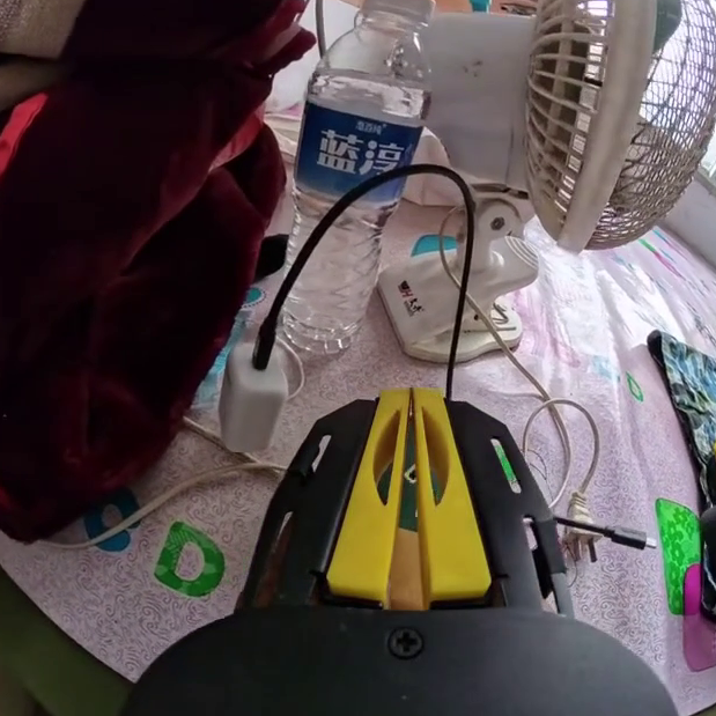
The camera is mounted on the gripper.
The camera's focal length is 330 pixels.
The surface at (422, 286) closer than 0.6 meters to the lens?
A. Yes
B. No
A

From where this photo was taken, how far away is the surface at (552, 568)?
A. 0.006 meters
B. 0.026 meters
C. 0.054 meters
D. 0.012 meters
C

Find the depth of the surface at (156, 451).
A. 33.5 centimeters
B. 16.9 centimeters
B

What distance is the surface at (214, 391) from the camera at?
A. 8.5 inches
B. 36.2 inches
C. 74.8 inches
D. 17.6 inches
A

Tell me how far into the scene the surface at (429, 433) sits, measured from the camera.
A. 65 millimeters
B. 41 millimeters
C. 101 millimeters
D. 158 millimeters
C

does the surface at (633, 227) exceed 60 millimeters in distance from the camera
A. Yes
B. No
A

